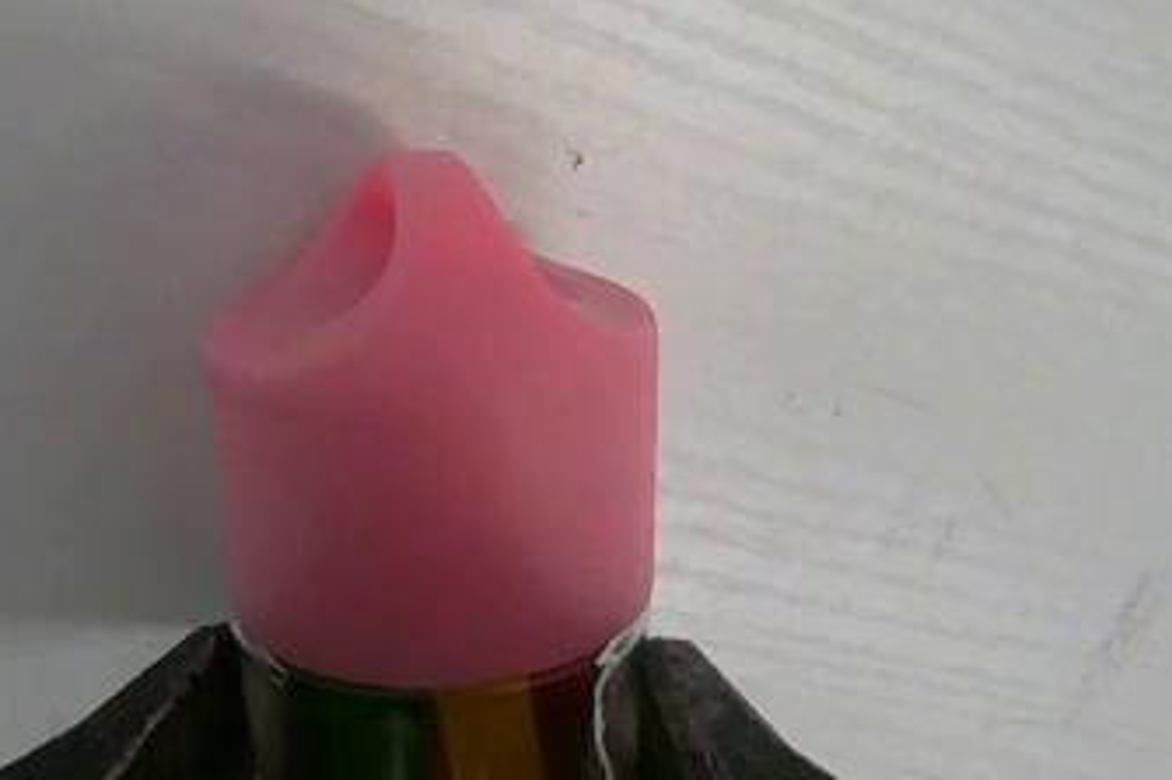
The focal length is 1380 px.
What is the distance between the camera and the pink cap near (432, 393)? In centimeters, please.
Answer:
11.7 cm.
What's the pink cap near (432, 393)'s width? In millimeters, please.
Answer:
42 mm.
